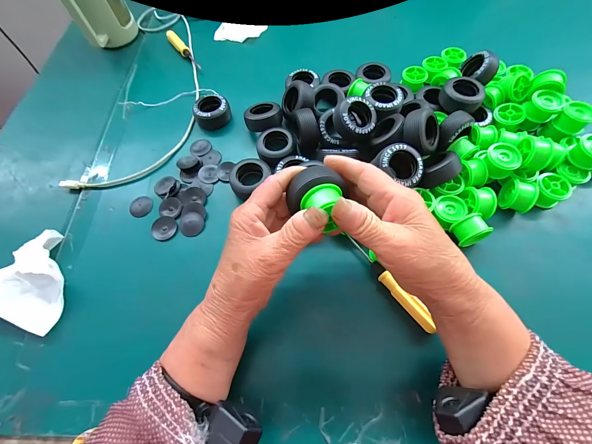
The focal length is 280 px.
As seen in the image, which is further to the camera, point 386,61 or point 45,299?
point 386,61

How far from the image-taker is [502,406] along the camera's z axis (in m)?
0.170

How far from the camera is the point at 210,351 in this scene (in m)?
0.203

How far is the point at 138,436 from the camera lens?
18.2 cm

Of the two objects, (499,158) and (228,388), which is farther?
(499,158)

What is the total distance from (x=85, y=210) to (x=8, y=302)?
11.6 centimetres

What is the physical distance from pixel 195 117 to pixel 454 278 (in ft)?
1.178

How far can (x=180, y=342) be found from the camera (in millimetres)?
210

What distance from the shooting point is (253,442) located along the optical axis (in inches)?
7.11

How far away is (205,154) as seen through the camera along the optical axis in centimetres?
36.8

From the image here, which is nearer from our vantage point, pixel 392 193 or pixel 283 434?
pixel 392 193

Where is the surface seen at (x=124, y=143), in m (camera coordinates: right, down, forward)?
(-0.234, -0.107, 0.383)

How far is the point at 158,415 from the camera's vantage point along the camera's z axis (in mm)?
184

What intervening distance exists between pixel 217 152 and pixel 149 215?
11.6cm

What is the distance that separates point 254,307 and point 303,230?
0.073 m

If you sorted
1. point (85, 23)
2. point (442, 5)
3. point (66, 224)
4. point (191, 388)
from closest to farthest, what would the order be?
point (191, 388) → point (66, 224) → point (85, 23) → point (442, 5)

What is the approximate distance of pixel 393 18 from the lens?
1.674ft

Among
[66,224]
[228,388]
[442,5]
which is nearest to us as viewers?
[228,388]

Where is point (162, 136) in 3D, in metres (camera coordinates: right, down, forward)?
(-0.185, -0.118, 0.388)

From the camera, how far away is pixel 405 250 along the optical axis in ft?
0.589

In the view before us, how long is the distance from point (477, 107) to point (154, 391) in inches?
17.36

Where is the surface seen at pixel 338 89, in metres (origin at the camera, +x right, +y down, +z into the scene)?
(0.055, -0.170, 0.359)

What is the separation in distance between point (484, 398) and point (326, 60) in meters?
0.545
